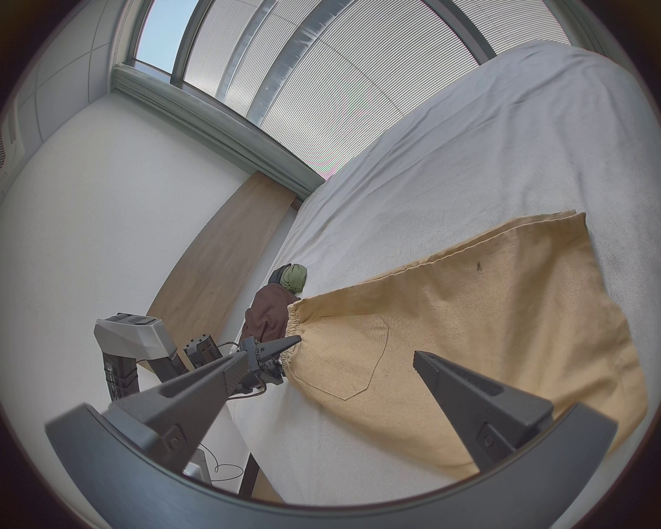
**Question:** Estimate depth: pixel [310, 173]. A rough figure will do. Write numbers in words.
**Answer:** one hundred twenty-six centimetres

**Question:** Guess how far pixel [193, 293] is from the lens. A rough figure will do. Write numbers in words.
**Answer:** seventy-nine centimetres

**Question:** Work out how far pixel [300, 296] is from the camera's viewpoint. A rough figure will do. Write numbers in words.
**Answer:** fifty-four centimetres

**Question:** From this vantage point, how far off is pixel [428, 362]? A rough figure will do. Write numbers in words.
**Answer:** eight centimetres

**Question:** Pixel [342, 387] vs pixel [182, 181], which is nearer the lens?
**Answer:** pixel [342, 387]

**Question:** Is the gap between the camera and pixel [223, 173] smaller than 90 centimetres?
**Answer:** nope

